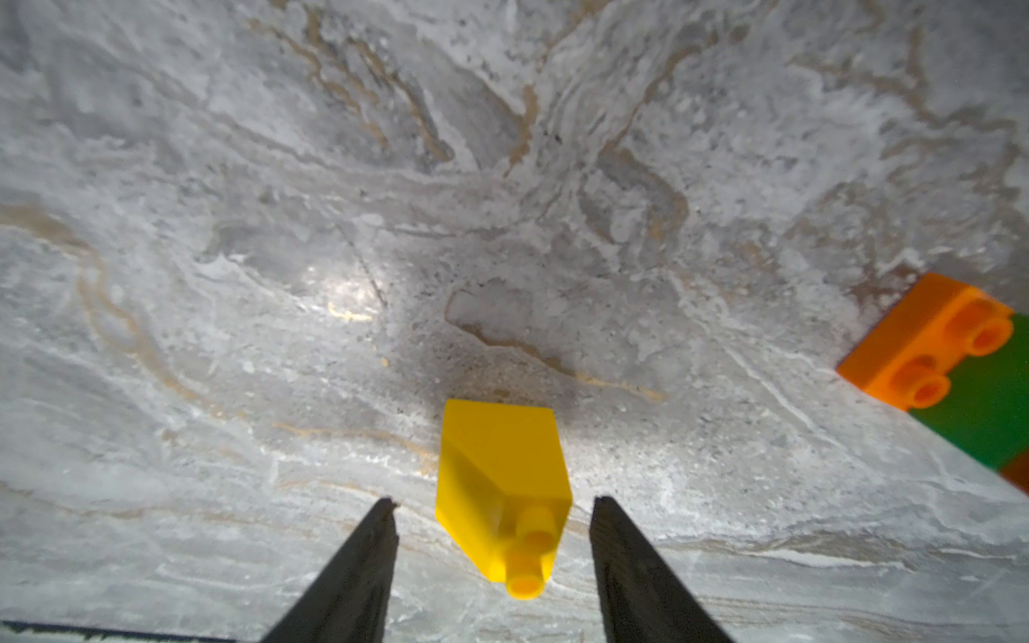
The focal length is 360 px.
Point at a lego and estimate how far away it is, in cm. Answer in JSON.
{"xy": [501, 490], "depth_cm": 7.8}
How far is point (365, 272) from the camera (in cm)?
8.7
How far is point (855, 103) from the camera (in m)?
0.08
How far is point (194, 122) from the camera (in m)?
0.07
